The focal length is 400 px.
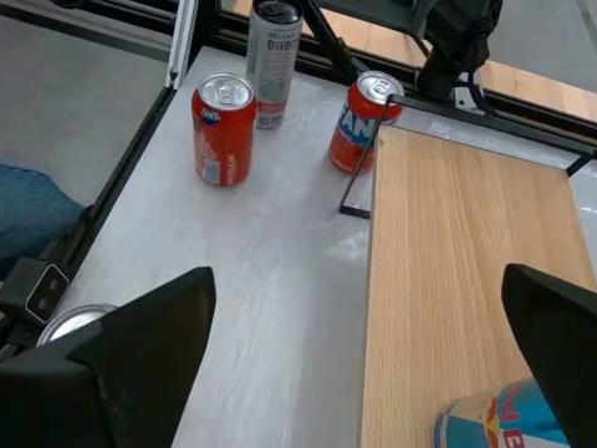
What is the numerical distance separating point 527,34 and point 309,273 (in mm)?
2785

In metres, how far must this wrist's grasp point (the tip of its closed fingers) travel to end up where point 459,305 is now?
0.213

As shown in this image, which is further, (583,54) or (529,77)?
(583,54)

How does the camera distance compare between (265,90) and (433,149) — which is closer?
(433,149)

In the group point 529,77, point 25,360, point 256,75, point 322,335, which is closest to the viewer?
point 25,360

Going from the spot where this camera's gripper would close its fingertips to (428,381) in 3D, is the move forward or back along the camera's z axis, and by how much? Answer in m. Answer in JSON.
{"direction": "forward", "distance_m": 0.150}

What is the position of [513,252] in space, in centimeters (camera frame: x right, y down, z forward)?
(17.8, 2.3, 32.5)

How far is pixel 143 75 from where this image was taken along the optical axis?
1736 millimetres

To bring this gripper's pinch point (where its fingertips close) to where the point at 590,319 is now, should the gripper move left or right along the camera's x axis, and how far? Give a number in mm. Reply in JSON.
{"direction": "right", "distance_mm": 40}

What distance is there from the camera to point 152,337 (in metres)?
0.075

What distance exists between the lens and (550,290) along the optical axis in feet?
0.286

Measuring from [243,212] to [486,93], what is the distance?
1.504ft

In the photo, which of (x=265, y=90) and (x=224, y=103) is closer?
(x=224, y=103)

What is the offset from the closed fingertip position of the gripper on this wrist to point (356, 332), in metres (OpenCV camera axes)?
(0.044, 0.096, 0.313)

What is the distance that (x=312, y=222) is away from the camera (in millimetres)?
484

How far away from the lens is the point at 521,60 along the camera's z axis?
2296 mm

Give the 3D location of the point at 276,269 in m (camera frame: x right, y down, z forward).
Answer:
(-0.023, 0.049, 0.444)

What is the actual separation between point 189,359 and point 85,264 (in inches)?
14.62

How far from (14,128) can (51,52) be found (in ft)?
1.412

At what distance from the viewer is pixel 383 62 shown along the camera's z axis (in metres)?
0.639

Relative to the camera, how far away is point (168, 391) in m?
0.083

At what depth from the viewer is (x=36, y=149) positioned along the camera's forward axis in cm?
145.8

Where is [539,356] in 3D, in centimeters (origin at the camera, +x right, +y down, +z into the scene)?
(5.5, 3.0, 9.0)

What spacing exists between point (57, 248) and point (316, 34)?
1.373 ft

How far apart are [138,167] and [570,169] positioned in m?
0.466

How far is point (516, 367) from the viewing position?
273 mm

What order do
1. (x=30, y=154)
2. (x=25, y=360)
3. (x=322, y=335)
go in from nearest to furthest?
(x=25, y=360)
(x=322, y=335)
(x=30, y=154)
